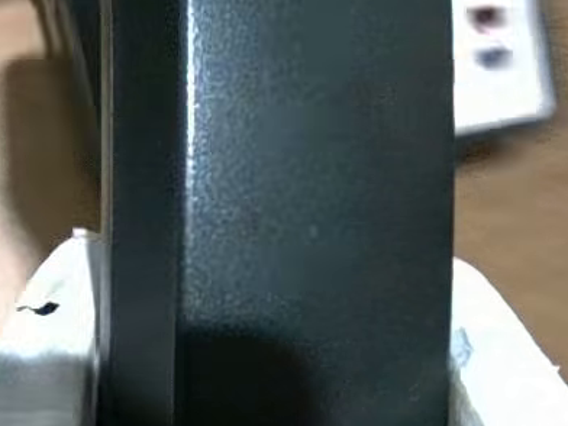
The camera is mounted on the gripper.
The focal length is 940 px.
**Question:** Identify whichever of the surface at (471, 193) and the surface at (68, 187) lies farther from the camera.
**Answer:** The surface at (471, 193) is further away.

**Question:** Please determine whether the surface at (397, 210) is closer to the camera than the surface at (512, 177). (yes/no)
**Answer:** yes

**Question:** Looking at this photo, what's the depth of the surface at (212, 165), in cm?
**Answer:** Around 9.8 centimeters.

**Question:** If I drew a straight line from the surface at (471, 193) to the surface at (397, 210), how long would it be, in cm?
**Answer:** They're about 22.9 centimeters apart.

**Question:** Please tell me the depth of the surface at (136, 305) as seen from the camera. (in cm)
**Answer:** I'd estimate 10.0 centimeters.

